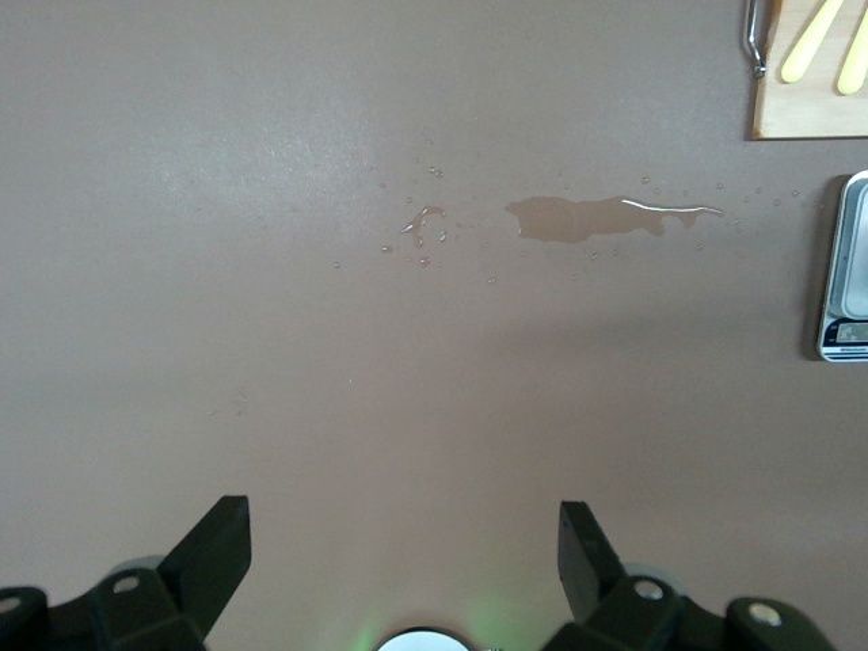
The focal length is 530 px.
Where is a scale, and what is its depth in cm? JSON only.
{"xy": [842, 342], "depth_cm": 57.0}
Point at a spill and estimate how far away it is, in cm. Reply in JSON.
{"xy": [547, 217], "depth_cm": 56.1}
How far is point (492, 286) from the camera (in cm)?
58.0
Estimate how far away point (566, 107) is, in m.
0.53
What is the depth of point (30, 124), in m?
0.54
